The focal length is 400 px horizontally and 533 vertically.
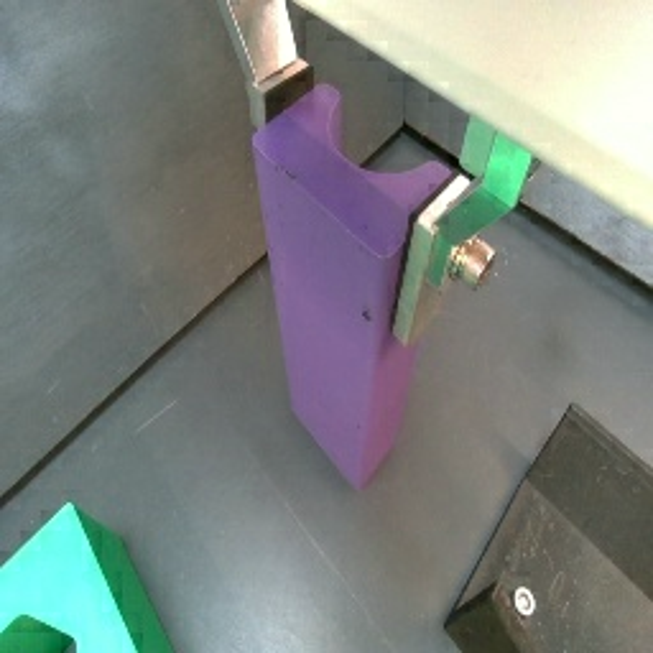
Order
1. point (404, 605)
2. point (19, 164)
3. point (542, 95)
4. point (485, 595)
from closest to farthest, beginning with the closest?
point (542, 95), point (485, 595), point (404, 605), point (19, 164)

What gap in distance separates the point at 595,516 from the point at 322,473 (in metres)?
0.145

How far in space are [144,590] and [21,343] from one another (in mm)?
129

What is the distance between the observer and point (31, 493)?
0.778 feet

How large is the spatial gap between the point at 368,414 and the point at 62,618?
5.65 inches

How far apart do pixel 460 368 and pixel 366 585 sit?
11.9cm

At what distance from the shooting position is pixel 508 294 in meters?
0.286

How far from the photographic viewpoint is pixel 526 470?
0.758ft

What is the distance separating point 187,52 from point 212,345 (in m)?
0.150

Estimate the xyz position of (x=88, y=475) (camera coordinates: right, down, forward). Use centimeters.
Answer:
(-14.1, 6.7, 24.1)

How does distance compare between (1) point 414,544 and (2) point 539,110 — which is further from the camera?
(1) point 414,544

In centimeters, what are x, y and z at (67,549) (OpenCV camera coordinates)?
(-11.1, 7.3, 17.4)

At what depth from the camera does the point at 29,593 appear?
16.8cm

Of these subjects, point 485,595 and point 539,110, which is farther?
point 485,595

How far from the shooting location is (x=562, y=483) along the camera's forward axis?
0.212 meters

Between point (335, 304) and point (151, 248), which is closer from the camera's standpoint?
point (335, 304)

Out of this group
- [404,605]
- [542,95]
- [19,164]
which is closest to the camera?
[542,95]

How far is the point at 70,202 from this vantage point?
23.8 centimetres

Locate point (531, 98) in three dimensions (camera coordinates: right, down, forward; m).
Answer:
(0.033, -0.027, 0.062)

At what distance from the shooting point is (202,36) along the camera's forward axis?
0.889 ft

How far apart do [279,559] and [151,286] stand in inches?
6.05

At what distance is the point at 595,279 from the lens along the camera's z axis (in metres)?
0.289

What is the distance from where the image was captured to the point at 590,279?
0.948ft
